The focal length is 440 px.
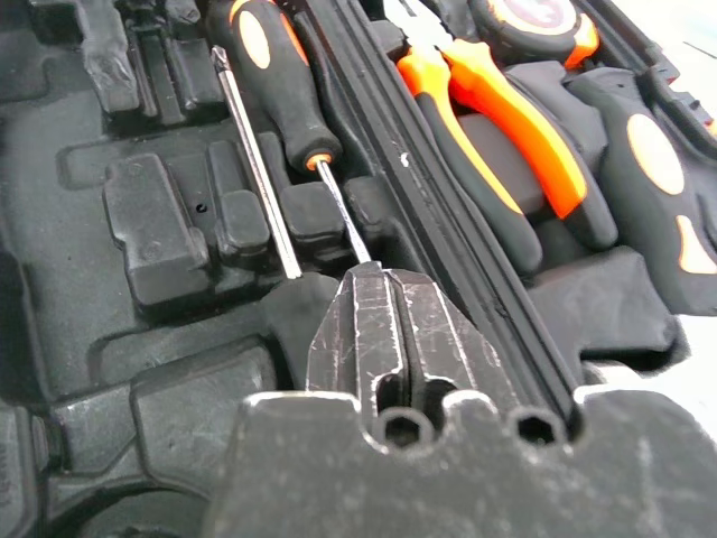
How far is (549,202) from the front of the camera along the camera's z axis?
0.537 ft

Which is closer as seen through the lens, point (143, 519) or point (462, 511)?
point (462, 511)

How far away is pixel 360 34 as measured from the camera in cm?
17.0

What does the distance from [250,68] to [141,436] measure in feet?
0.421

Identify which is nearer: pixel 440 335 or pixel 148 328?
pixel 440 335

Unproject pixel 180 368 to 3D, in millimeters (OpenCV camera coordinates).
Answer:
(-46, 25, 113)

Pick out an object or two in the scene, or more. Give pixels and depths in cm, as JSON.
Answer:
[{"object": "tape measure", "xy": [537, 24], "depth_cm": 19.7}]

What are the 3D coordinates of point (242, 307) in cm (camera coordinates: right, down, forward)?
(-3.6, 1.1, 13.7)

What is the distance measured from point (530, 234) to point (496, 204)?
1.4 centimetres

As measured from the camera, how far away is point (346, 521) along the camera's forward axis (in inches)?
1.56

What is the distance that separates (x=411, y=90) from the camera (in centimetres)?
16.9

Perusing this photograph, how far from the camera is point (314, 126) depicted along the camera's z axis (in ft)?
0.503

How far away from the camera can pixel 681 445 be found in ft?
0.146

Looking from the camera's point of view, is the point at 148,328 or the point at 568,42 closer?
the point at 148,328

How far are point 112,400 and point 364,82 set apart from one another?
131mm

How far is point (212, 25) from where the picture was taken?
0.578 ft

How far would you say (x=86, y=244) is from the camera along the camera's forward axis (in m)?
0.137

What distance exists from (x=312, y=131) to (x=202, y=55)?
6.0 cm
